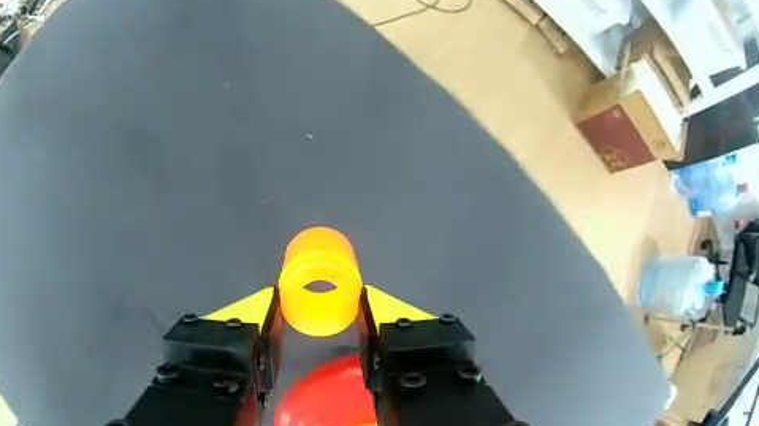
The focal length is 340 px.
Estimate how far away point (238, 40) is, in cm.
30.0
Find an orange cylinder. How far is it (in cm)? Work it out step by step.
Position in the image: (312, 300)
Edges: (281, 273), (360, 290)
Apparent size = √((360 − 281)² + (290 − 273)²) = 81 px
True size ≈ 3.1 cm
Distance = focal length × true size ÷ apparent size = 340 × 3.1 ÷ 81 = 13.0 cm
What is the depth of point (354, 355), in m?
0.254
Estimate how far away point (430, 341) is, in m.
0.086
